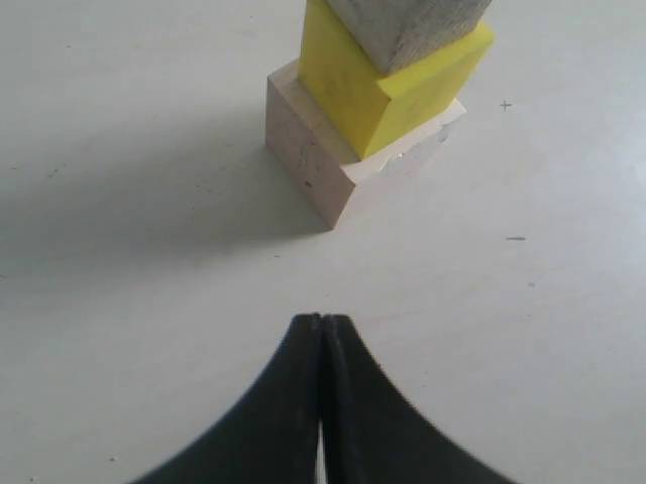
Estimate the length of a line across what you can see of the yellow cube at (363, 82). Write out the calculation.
Actual span ≈ 8.0 cm
Endpoints: (299, 73), (455, 95)
Apparent span = √((455 - 299)² + (95 - 73)²) = 158 px
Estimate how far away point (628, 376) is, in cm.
31.9
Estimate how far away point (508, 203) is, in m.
0.349
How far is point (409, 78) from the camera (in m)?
0.205
